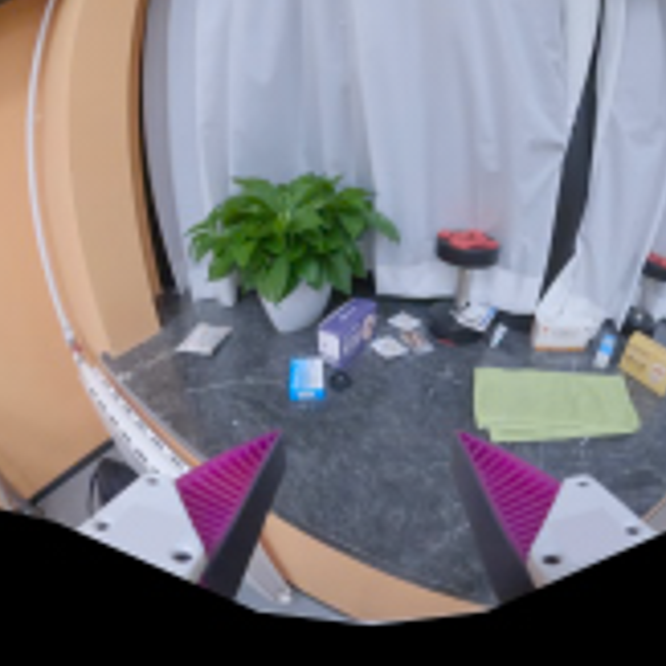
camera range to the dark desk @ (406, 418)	68.6 cm
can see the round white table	No
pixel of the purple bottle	Not in this picture
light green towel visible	Yes
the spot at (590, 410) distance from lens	61.0 cm
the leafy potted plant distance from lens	73.3 cm
